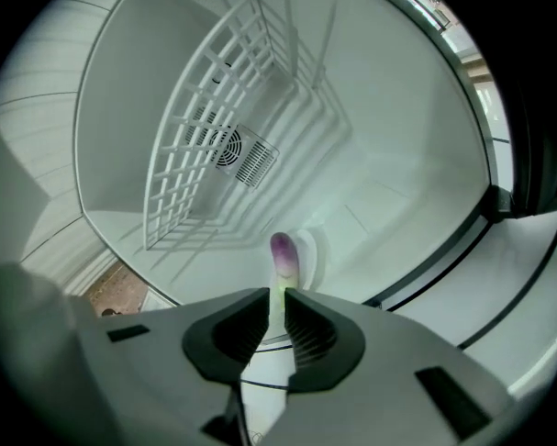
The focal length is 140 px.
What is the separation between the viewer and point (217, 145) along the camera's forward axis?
217mm

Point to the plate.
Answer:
(311, 250)

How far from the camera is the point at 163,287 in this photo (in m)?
0.172

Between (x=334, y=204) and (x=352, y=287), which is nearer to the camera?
(x=352, y=287)

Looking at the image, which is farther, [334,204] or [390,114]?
[334,204]

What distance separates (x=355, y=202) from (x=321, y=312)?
0.668 ft

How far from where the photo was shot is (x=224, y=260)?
28.0 cm

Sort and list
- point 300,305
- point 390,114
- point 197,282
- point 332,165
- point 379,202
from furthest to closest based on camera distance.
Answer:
1. point 332,165
2. point 197,282
3. point 379,202
4. point 390,114
5. point 300,305

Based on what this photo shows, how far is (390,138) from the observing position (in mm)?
148

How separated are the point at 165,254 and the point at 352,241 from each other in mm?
307

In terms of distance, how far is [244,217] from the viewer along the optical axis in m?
0.330

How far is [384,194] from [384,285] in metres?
0.129

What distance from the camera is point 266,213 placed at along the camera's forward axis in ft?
1.048

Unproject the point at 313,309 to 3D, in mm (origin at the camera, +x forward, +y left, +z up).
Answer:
(73, -21, -51)

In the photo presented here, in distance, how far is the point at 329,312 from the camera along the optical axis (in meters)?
0.068

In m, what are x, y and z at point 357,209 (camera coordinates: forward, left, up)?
(0.204, -0.127, 0.022)

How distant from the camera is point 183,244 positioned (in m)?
0.242

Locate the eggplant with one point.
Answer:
[284, 252]

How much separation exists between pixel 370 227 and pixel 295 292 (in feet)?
0.432
